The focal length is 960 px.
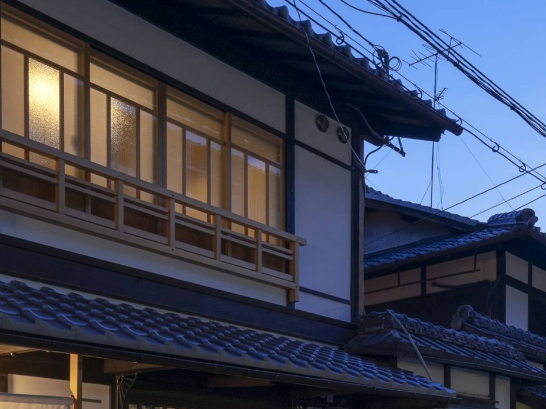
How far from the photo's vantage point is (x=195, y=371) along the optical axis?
32.4 ft

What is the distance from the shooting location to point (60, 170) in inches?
385

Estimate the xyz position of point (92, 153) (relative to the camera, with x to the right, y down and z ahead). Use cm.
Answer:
(-188, -53, 1043)

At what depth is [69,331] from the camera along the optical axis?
7688mm

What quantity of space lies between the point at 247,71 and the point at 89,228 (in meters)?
3.66

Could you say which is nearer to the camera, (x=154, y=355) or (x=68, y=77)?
(x=154, y=355)

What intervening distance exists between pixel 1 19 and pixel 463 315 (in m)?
9.75

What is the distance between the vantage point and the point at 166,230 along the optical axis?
11.0 metres

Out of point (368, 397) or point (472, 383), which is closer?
point (368, 397)

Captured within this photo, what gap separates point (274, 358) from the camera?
994cm

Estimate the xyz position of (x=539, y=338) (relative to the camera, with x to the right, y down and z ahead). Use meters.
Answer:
(5.28, 2.65, 18.56)

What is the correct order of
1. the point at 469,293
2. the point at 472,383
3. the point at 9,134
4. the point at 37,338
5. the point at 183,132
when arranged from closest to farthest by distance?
the point at 37,338, the point at 9,134, the point at 183,132, the point at 472,383, the point at 469,293

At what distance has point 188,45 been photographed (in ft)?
38.5

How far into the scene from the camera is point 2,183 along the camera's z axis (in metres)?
9.47

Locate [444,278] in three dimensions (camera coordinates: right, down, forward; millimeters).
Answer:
(3493, 1494, 19253)

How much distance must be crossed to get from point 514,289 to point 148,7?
10881 millimetres

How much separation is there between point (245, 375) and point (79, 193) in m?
2.53

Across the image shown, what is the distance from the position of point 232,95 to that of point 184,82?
3.07 feet

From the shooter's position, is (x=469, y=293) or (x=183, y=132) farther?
(x=469, y=293)

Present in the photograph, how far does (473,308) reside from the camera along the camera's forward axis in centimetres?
1793

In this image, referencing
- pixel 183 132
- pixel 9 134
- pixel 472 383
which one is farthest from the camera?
pixel 472 383

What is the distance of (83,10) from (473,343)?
8241 millimetres

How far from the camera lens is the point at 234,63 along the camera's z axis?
12395 mm
